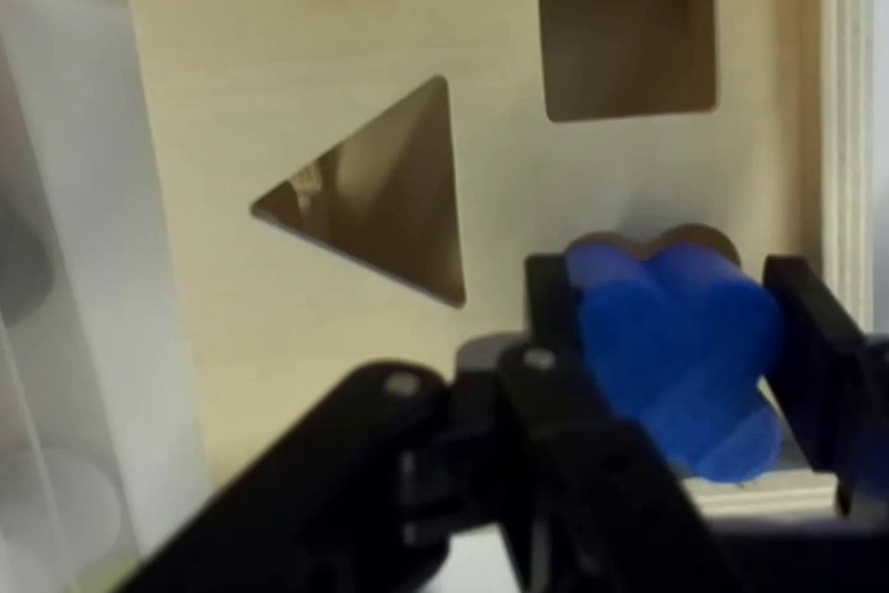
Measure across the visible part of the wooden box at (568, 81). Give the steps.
Actual size: about 13.9 cm
Edge pixels: (159, 166), (869, 20)
Apparent size = sqrt((869 - 159)^2 + (166 - 20)^2) = 725 px
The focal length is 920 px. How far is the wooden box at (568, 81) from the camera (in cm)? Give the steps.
Depth = focal length * actual size / apparent size = 920 * 13.9 / 725 = 17.6 cm
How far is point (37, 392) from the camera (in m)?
0.297
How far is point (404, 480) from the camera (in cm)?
11.2
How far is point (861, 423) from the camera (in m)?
0.119
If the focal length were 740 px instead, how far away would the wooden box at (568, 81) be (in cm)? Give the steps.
Depth = focal length * actual size / apparent size = 740 * 13.9 / 725 = 14.2 cm
